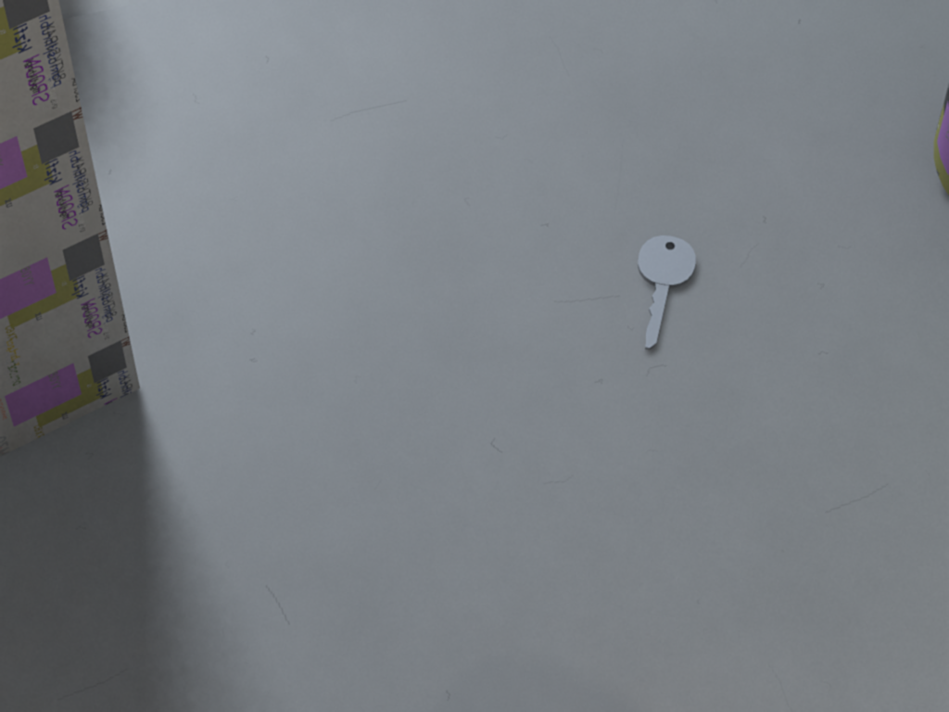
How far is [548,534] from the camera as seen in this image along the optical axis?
105.5 centimetres

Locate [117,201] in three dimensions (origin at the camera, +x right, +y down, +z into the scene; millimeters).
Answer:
(-149, -64, 1131)

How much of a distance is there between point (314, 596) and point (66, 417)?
0.12 metres

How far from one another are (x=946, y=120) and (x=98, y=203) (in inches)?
14.11

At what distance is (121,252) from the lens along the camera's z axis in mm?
1118

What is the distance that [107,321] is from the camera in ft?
3.39

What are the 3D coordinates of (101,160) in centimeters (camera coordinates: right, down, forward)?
(-15.7, -8.2, 114.1)

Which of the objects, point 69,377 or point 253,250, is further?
point 253,250

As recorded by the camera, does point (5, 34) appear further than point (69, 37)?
No

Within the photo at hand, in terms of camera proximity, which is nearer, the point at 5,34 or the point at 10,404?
the point at 5,34

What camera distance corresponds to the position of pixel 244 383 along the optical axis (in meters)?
1.09

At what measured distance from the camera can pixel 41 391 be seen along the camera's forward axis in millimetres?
1048

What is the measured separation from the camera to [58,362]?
1038 mm

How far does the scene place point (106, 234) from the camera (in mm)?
985

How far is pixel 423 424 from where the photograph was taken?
107.9 centimetres

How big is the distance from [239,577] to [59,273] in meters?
0.14

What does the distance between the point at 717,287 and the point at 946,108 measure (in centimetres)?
11.8

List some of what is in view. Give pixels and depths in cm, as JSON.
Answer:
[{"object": "key", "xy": [664, 274], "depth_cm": 111.0}]
